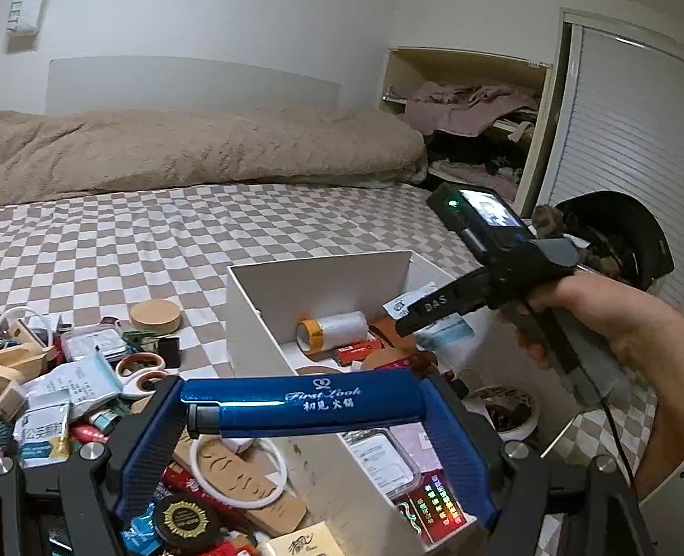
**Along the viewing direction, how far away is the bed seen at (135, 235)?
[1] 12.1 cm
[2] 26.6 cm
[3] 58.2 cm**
[3]

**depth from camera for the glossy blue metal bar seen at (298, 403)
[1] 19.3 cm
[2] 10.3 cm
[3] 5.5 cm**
[2]

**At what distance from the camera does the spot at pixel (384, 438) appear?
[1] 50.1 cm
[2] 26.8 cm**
[2]

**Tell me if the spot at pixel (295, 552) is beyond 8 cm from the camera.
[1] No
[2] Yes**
[2]

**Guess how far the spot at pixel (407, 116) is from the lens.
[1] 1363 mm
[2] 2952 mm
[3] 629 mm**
[1]

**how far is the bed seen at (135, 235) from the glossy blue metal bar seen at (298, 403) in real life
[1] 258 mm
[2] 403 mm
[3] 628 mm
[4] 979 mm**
[3]

